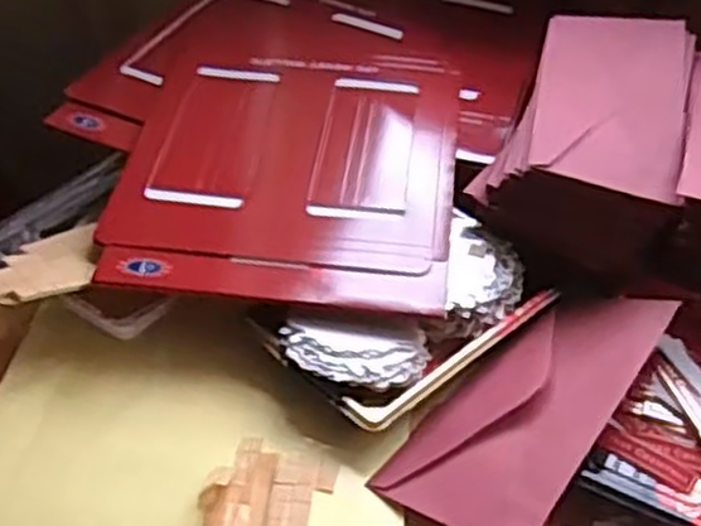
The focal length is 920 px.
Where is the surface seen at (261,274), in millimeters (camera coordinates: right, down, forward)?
(-51, 7, 532)

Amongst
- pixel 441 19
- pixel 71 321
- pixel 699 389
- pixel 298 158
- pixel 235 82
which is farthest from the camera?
pixel 441 19

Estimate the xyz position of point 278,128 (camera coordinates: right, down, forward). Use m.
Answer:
(-0.048, -0.090, 0.619)

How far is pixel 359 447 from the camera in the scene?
0.48 metres

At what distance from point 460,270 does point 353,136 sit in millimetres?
132

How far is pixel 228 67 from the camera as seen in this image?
66.8 centimetres

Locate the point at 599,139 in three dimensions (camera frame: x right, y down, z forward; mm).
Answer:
(150, -74, 548)

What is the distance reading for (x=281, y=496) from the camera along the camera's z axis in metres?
0.46

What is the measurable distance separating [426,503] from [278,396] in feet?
0.35

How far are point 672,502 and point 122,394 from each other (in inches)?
11.71

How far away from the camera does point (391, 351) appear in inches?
19.76

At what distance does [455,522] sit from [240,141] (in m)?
0.29

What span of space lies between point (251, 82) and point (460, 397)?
0.933ft

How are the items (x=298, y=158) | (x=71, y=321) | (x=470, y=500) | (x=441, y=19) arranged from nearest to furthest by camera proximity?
(x=470, y=500), (x=71, y=321), (x=298, y=158), (x=441, y=19)

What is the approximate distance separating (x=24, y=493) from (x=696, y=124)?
43.4 centimetres

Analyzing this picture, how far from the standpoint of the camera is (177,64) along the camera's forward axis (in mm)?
667

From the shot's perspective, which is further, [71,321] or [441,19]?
[441,19]

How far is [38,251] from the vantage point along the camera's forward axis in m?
0.54

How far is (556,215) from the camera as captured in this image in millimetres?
565

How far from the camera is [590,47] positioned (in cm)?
62.0

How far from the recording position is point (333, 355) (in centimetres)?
49.3

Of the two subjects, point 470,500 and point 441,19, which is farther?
point 441,19

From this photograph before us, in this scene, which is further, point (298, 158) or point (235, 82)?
point (235, 82)
